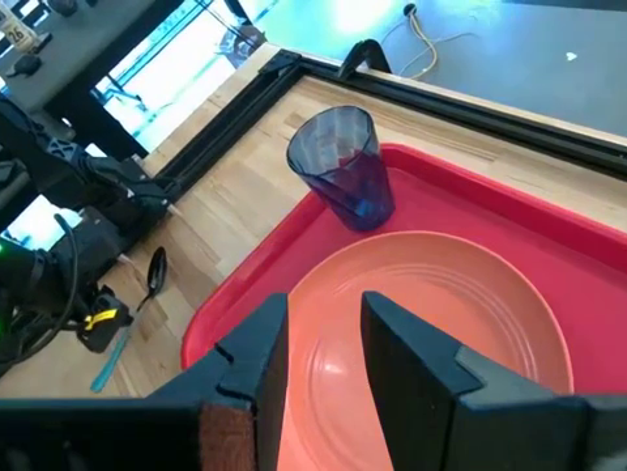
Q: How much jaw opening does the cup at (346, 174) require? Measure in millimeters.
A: approx. 73 millimeters
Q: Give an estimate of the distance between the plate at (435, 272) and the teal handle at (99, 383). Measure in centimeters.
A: approx. 43.1 centimeters
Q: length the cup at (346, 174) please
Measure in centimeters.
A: approx. 12.9 centimeters
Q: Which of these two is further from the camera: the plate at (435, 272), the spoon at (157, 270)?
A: the spoon
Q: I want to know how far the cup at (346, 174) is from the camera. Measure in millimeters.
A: approx. 387 millimeters
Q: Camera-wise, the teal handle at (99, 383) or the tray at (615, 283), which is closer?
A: the tray
